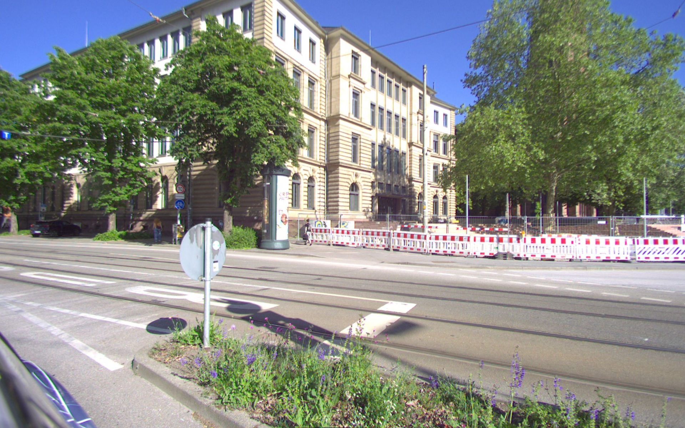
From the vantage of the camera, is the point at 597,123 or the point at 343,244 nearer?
the point at 343,244

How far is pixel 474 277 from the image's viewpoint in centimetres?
1000

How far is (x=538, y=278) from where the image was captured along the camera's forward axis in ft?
33.4

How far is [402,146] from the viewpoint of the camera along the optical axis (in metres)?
45.0

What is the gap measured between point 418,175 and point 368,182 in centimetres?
1175

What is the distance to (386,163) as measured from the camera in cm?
4172

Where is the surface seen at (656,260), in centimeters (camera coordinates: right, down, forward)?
(1472, 215, 1641)

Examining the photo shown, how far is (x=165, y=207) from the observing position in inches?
1294

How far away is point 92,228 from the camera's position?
37241mm

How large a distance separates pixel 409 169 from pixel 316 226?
865 inches

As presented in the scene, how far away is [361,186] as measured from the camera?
36.6 meters

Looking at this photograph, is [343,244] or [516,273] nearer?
[516,273]

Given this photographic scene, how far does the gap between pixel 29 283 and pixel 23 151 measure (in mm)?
32411

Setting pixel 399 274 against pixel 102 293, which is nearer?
pixel 102 293

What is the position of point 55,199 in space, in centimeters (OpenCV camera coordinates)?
(-3288, -152, 4146)

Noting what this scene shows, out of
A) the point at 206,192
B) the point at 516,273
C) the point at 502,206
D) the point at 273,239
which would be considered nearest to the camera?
the point at 516,273

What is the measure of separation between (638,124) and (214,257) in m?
28.8

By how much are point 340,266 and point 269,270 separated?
2878 millimetres

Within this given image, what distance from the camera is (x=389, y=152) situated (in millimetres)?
43051

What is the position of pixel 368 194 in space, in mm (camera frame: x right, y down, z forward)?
(3275, -1829, 37643)

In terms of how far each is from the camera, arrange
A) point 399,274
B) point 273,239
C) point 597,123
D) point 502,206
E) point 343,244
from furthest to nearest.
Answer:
1. point 502,206
2. point 597,123
3. point 343,244
4. point 273,239
5. point 399,274

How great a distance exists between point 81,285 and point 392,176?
1458 inches

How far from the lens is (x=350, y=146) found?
35.2 m
